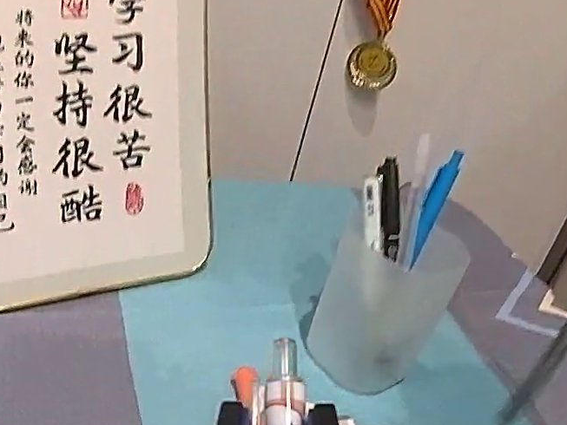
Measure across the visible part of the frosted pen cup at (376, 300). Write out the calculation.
Actual span ≈ 7.0 cm
Opposite edges: (327, 278), (434, 327)
Apparent span = √((434 - 327)² + (327 - 278)²) = 118 px
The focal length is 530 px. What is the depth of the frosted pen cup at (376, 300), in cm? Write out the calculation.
Depth = focal length · actual span / apparent span = 530 · 7.0 / 118 = 31.4 cm
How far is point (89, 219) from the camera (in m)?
0.319
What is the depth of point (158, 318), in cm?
33.3
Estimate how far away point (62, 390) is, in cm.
26.7
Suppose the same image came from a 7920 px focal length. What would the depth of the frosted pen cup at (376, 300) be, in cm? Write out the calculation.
Depth = focal length · actual span / apparent span = 7920 · 7.0 / 118 = 469.8 cm
